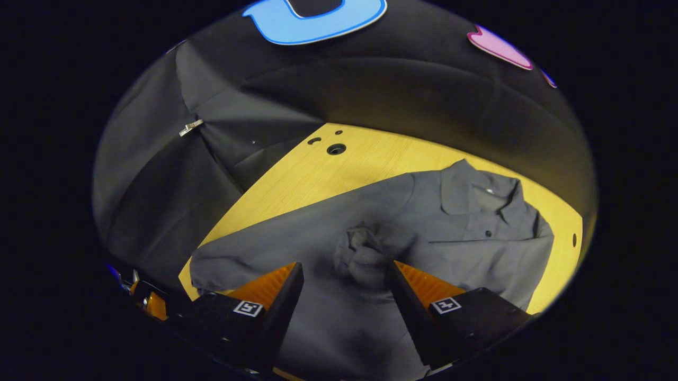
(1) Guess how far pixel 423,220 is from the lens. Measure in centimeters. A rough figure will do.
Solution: Its depth is about 26 cm.
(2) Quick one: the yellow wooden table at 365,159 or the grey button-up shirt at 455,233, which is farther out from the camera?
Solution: The yellow wooden table sits farther back.
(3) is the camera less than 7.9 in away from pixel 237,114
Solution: no
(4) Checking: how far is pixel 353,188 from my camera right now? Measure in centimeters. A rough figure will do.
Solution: The camera is 36 cm from pixel 353,188.
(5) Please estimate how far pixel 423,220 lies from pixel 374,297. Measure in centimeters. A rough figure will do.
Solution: approx 16 cm
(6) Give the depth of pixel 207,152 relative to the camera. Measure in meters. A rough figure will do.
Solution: It's about 0.53 m away.
